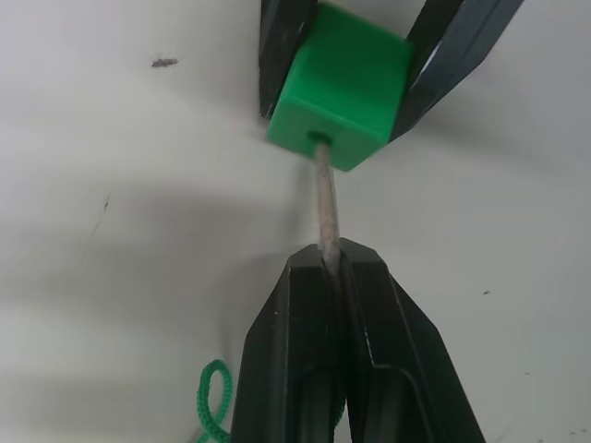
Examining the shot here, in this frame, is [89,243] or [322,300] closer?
[322,300]

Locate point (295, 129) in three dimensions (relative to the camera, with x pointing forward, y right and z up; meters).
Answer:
(0.097, 0.000, 0.024)

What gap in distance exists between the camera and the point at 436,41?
0.271 feet

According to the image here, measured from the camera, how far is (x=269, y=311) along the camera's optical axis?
0.07 meters

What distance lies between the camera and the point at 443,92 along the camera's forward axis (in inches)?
3.61

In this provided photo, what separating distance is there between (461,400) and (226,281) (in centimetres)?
6.7

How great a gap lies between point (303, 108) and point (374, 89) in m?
0.02

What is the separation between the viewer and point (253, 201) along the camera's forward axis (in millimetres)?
109

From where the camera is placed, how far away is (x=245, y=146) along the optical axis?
111 mm

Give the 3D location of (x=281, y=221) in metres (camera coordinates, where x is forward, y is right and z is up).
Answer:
(0.109, -0.004, 0.000)

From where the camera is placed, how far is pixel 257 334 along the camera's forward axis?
66mm

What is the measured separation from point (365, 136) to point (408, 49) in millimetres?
26

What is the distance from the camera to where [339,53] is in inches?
3.52

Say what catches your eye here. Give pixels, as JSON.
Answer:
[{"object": "green cord", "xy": [212, 410]}]

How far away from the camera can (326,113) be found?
8.8cm

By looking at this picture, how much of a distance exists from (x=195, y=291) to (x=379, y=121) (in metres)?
0.07

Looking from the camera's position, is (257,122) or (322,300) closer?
(322,300)
